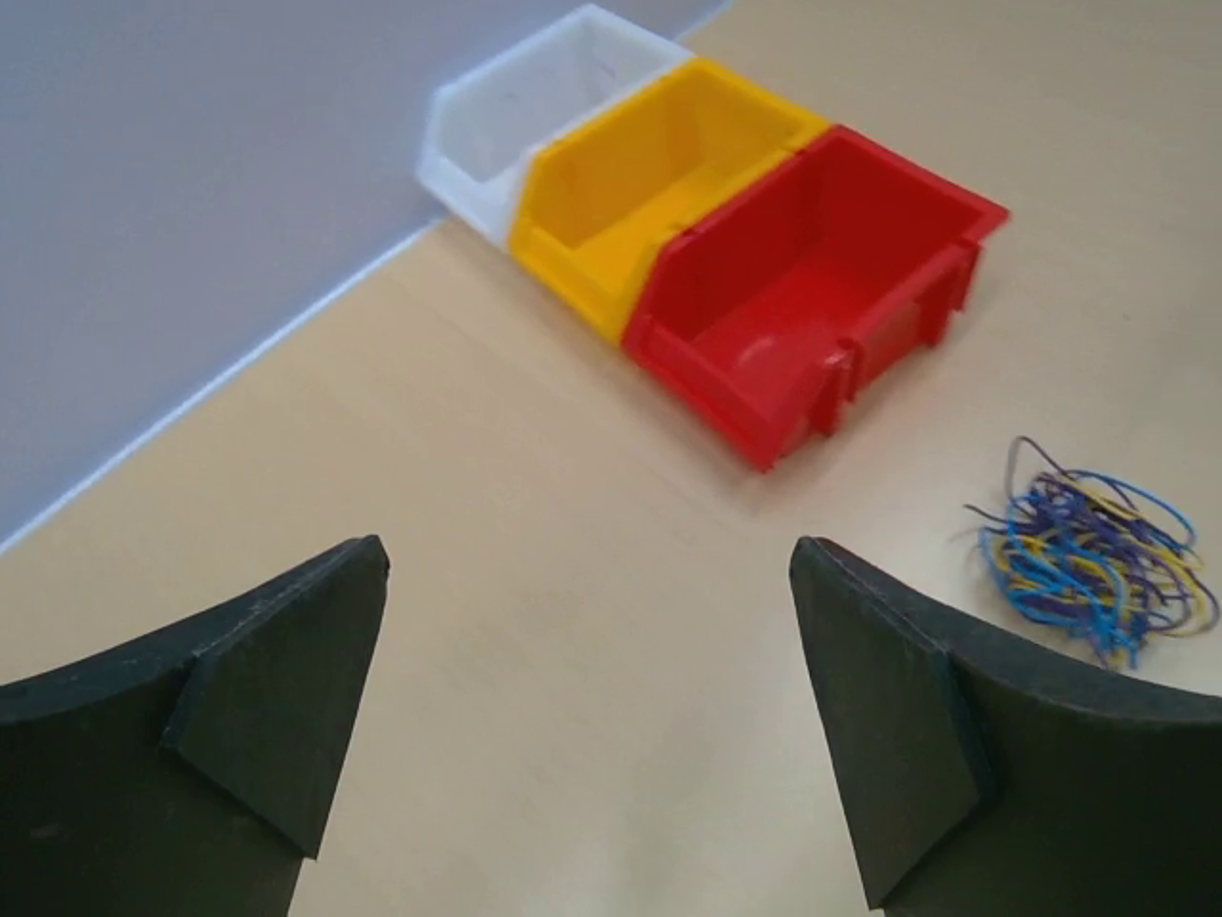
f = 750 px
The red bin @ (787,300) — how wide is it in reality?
12.6 cm
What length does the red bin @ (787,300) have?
18.1 cm
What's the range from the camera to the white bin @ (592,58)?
56.4 cm
